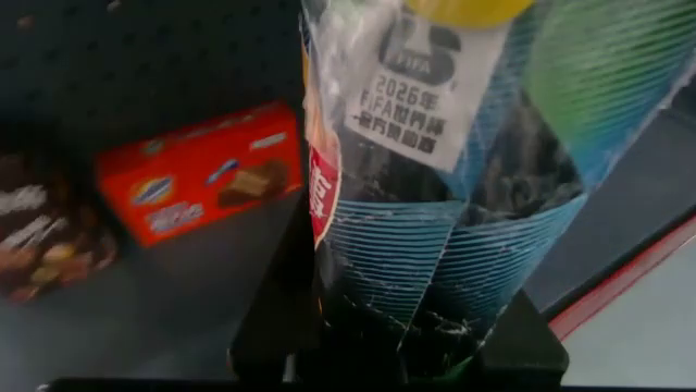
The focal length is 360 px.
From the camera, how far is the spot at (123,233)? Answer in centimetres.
36.1 centimeters

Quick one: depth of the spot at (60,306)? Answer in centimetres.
31.5 centimeters

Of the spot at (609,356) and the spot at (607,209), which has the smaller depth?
the spot at (609,356)

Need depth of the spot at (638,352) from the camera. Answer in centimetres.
39.7 centimeters

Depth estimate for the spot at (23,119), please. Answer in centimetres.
26.8 centimeters

